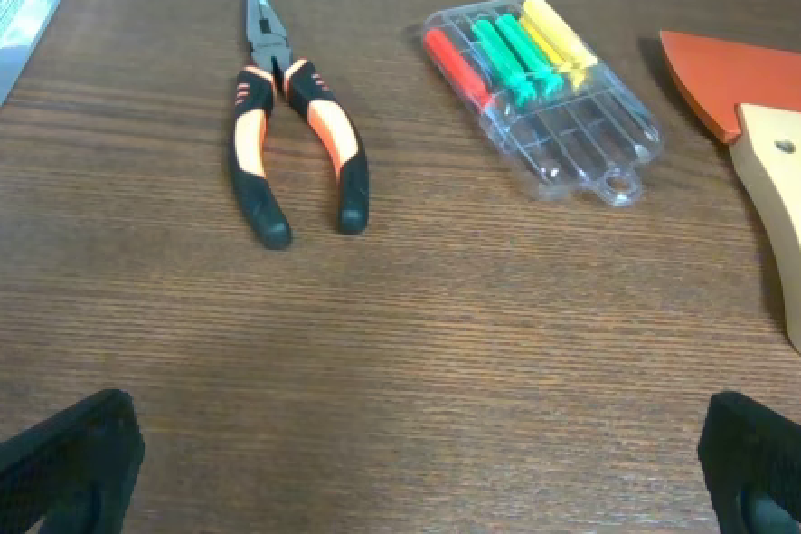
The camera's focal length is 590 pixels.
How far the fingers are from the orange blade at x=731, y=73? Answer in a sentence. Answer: The gap is 28.5 cm.
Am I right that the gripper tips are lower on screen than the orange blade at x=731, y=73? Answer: Yes.
